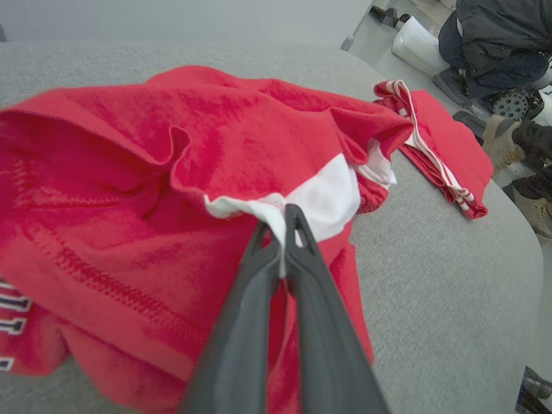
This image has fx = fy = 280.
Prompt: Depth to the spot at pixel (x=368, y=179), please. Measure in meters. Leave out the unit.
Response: 0.19

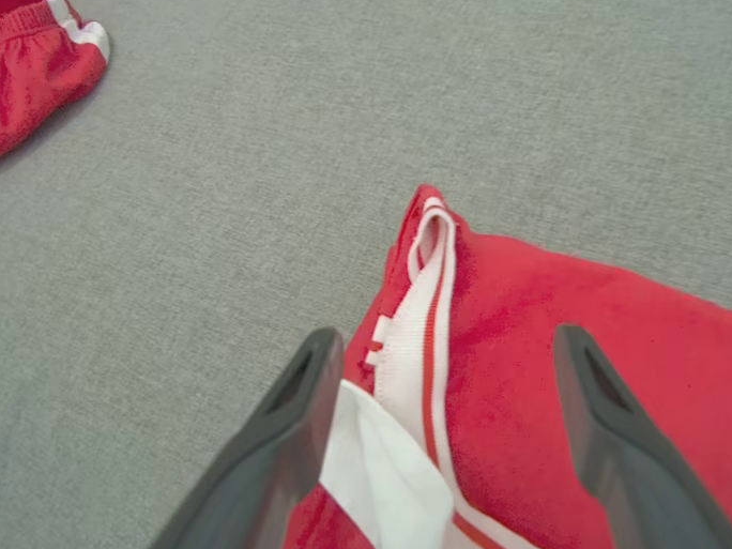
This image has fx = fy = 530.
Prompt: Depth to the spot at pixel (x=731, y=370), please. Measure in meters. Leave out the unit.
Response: 0.15

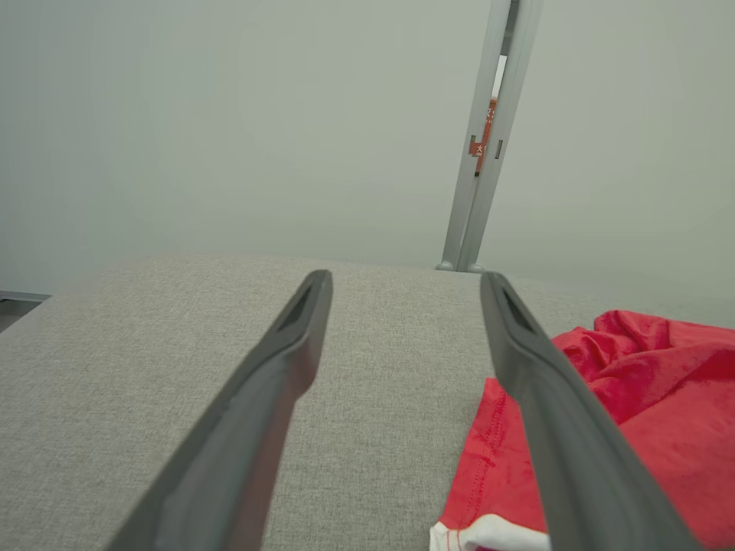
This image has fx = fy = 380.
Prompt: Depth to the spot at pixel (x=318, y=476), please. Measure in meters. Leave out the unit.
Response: 0.22

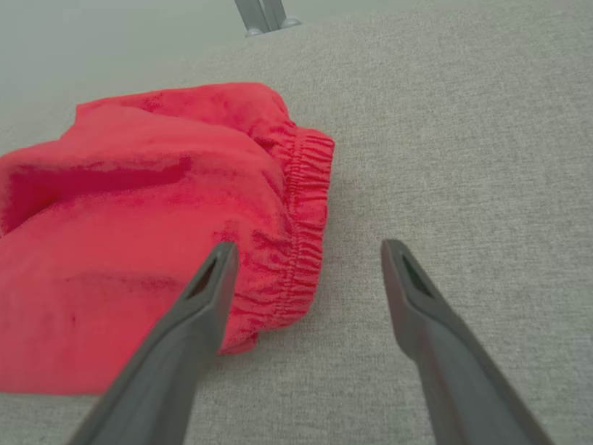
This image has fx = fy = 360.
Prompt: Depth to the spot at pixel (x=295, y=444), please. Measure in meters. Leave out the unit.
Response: 0.14

